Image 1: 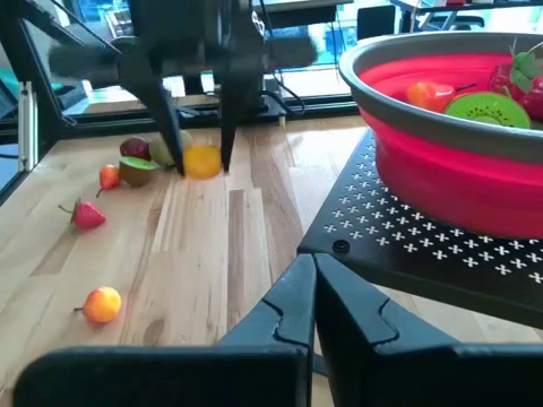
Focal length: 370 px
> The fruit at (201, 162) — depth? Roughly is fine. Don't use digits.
twenty-eight centimetres
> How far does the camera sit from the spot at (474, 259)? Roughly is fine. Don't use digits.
twenty centimetres
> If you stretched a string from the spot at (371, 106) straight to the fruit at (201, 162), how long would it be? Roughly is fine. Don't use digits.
fourteen centimetres
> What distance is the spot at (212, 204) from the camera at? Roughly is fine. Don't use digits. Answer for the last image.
forty-nine centimetres
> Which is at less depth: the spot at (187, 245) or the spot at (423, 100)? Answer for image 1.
the spot at (423, 100)
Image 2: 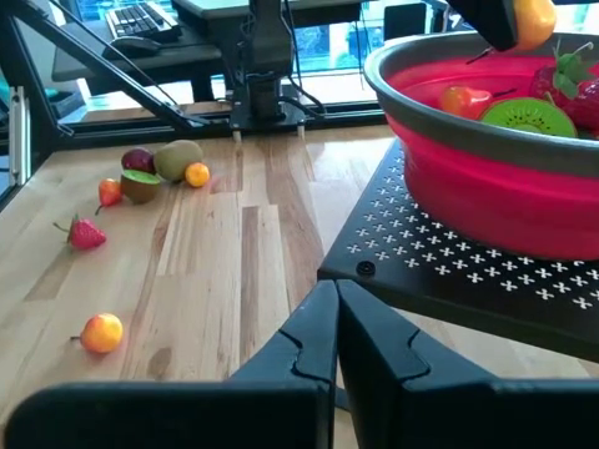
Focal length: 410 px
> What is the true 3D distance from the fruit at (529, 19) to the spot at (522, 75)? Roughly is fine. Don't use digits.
seven centimetres
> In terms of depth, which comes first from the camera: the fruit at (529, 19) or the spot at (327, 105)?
the fruit at (529, 19)
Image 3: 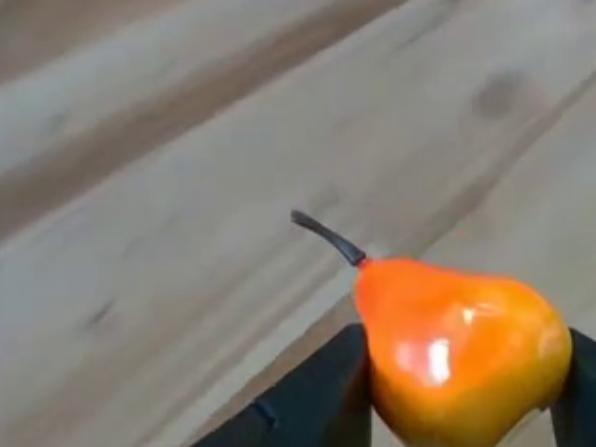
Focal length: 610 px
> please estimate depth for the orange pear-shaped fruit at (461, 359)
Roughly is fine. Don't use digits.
eight centimetres
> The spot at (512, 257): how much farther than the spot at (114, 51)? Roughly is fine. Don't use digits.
five centimetres
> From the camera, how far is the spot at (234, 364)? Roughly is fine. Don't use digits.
twenty-three centimetres
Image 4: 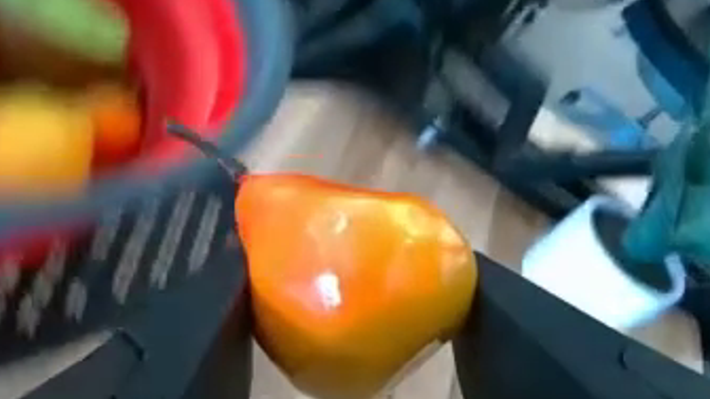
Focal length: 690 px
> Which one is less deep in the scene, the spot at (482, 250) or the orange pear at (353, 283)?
the orange pear at (353, 283)
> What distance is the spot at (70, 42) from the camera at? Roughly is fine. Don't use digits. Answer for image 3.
twenty-three centimetres
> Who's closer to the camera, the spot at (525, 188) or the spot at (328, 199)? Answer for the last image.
the spot at (328, 199)
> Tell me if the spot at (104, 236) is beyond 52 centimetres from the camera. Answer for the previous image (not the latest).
no
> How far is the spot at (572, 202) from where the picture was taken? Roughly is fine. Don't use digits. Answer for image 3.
thirty-one centimetres
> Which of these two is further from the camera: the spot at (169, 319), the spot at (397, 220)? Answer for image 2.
the spot at (169, 319)
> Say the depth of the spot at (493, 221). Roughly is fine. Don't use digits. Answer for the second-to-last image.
twenty-nine centimetres
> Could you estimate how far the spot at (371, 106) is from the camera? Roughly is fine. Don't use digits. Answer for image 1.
eighteen centimetres
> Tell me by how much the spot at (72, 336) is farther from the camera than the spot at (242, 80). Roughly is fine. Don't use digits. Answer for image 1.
seven centimetres
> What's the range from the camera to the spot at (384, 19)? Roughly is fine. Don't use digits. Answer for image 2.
three hundred twenty-nine centimetres
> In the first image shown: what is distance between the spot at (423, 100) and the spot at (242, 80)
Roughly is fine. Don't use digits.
thirteen centimetres
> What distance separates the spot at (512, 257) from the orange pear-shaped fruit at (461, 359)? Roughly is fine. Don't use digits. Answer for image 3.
twenty-two centimetres
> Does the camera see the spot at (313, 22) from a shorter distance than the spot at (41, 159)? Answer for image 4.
no
